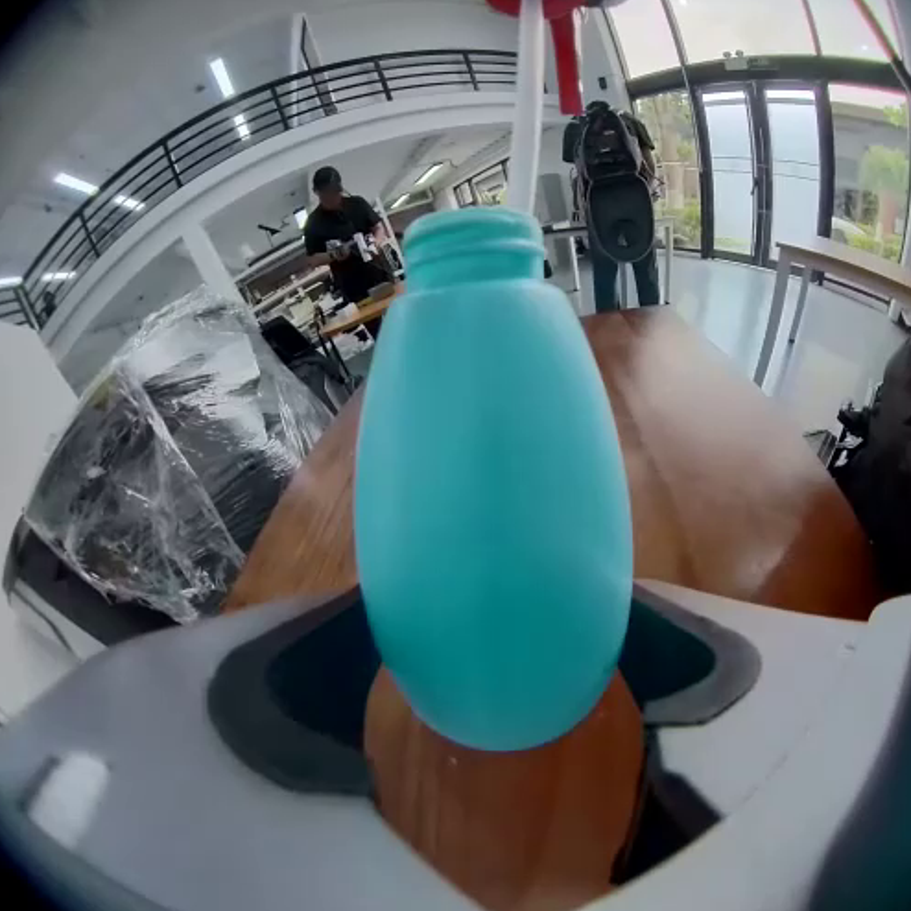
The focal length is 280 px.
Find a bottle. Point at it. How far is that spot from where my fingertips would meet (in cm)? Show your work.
Where the fingertips would meet: at (517, 574), depth: about 11.0 cm
Bottle: at (493, 506), depth: about 4.8 cm
Ahead = object depth - fingertip depth = 4.8 - 11.0 = -6.2 cm
Right of the fingertips: about -0.9 cm
Down from the fingertips: about -4.3 cm
Total distance = sqrt(ahead^2 + right^2 + down^2) = sqrt((-6.2)^2 + (-0.9)^2 + (-4.3)^2) = 7.6 cm
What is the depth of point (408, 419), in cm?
5.0
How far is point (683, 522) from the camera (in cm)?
17.3
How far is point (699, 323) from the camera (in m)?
1.727
